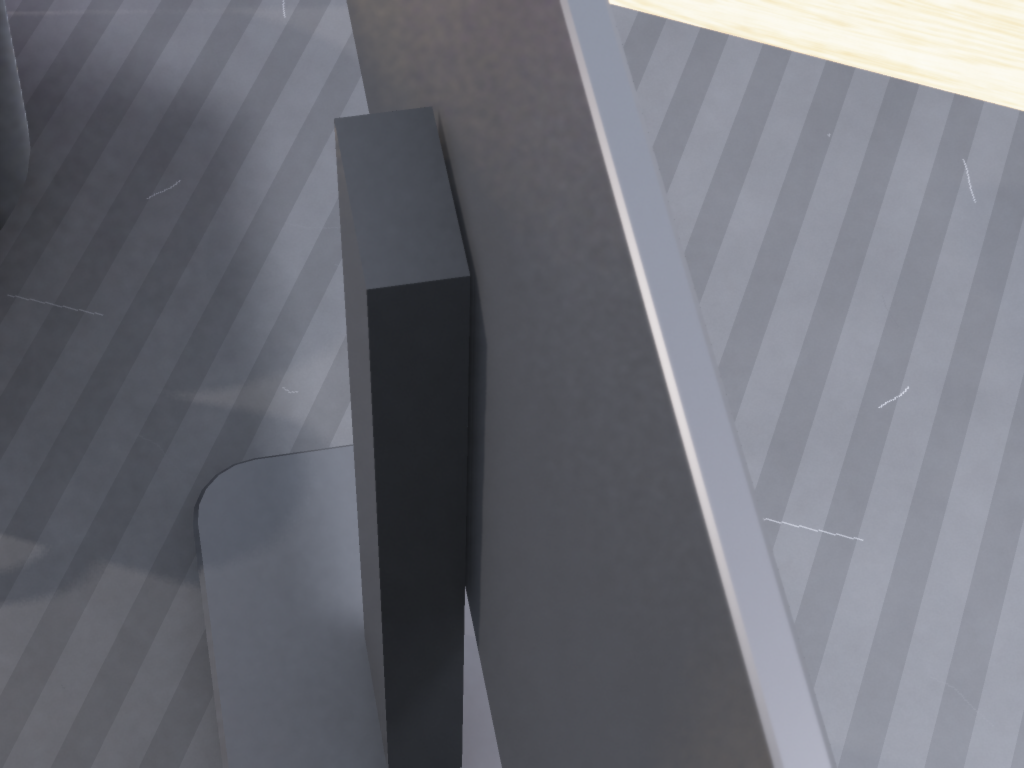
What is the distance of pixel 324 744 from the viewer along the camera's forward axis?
752 mm

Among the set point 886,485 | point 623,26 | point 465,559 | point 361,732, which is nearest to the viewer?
point 465,559

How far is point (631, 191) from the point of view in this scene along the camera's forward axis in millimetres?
338

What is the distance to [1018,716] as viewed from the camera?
0.776 metres

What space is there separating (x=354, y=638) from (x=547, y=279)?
379 mm

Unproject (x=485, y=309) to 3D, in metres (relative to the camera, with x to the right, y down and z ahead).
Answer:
(-0.006, -0.018, 0.520)

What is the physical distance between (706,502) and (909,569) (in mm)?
519

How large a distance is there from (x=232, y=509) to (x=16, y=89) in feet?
0.664

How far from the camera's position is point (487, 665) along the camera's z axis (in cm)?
63.1

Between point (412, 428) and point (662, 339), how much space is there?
259 millimetres

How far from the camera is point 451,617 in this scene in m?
0.662

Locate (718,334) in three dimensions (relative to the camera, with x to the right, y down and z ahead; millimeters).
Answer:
(81, -19, 869)

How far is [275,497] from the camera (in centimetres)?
80.8

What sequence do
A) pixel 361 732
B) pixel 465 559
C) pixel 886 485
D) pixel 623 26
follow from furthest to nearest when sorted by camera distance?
pixel 623 26
pixel 886 485
pixel 361 732
pixel 465 559

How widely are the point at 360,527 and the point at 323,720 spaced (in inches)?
3.56

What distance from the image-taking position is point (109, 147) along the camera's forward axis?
0.917 metres

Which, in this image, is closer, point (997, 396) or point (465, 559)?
point (465, 559)

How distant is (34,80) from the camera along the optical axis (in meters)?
0.937

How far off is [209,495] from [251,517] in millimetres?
18

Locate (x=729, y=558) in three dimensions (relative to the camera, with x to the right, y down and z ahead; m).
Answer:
(0.030, 0.024, 0.301)

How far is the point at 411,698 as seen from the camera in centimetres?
70.0

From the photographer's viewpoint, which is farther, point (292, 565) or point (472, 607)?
point (292, 565)
